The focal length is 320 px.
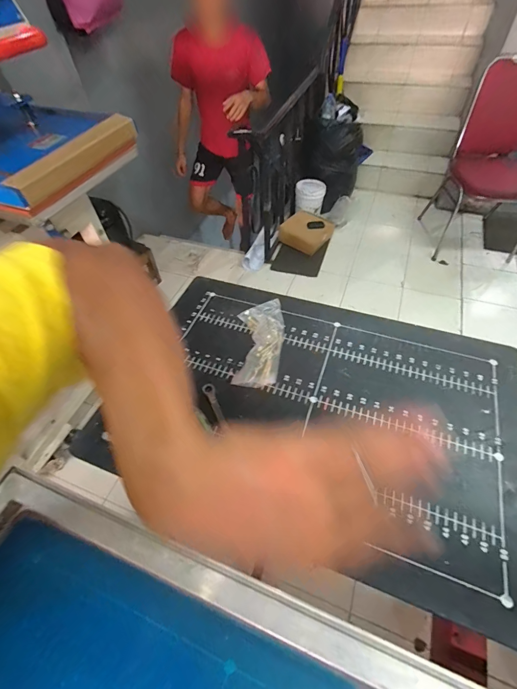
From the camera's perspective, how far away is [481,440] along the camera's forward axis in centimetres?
44.1

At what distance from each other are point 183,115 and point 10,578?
2.28 meters

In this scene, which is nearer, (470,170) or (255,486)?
(255,486)

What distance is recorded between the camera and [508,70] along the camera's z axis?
1.70 metres

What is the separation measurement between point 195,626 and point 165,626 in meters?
0.03

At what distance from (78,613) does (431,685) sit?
1.174 feet

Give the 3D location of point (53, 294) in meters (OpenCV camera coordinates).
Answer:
(-0.141, -0.034, 0.221)

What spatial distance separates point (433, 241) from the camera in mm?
2186

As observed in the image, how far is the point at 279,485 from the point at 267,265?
2.01 meters

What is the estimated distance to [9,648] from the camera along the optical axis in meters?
0.34

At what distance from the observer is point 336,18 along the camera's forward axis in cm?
205.7

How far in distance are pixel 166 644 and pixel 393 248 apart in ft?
7.53

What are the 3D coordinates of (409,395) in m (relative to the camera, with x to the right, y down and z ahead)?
(0.226, 0.076, 0.485)

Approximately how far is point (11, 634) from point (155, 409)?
384mm

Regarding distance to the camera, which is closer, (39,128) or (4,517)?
(4,517)

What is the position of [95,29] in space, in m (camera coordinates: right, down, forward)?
(-0.791, -1.528, 1.561)

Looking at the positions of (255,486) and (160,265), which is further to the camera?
(160,265)

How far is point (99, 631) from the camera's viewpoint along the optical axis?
0.35 metres

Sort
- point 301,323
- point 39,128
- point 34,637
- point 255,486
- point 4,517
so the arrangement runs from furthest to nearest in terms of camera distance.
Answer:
point 39,128, point 301,323, point 4,517, point 34,637, point 255,486

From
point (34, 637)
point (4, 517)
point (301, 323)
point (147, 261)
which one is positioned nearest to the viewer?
point (34, 637)

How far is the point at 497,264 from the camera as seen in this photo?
81.55 inches

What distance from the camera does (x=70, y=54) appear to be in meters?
1.57

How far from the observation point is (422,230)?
90.58 inches
